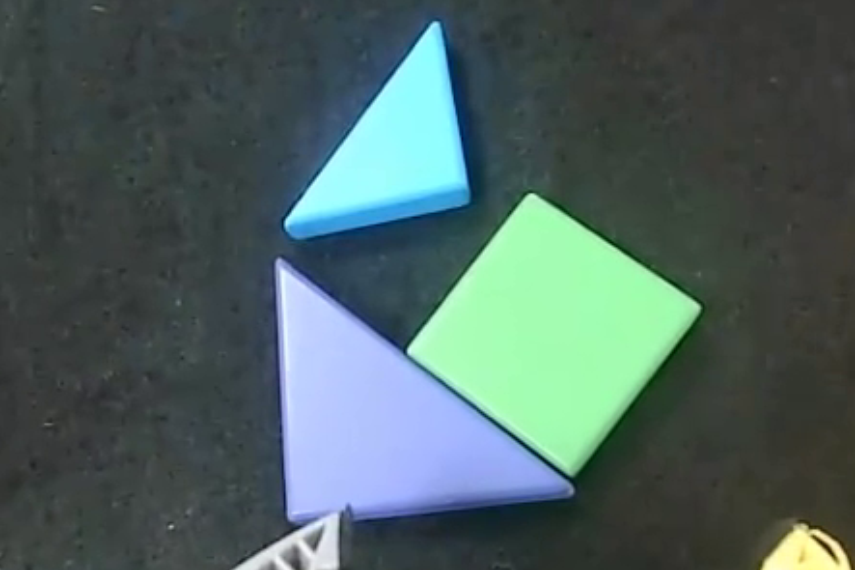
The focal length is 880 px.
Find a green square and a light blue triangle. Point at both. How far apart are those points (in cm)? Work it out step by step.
Green square: pixel (554, 331), depth ≈ 14.0 cm
Light blue triangle: pixel (398, 143), depth ≈ 15.5 cm
Offset across the image ≈ 4.2 cm
Depth offset = 15.5 - 14.0 = 1.5 cm
Distance = √(offset across the image² + depth offset²) = √(4.2² + 1.5²) = 4.5 cm
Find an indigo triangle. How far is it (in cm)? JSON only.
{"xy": [367, 427], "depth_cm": 14.2}
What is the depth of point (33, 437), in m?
0.163
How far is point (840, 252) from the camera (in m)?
0.146
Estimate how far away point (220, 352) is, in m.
0.161
